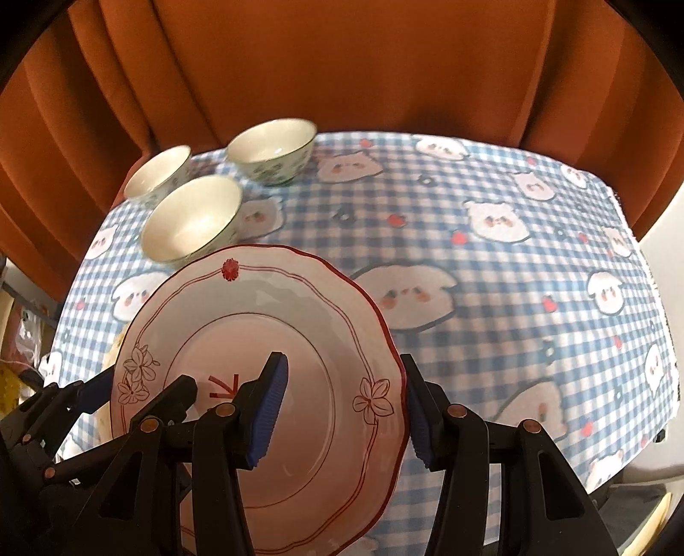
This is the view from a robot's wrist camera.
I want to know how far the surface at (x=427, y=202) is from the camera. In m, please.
0.321 metres.
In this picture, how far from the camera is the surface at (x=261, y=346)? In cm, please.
14.0 centimetres.
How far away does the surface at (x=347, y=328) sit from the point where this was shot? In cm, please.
11.7 centimetres.
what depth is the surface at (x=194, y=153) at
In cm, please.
41.5 centimetres.
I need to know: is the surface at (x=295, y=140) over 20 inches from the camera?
No.
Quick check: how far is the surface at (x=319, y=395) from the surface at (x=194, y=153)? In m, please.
0.524 metres.
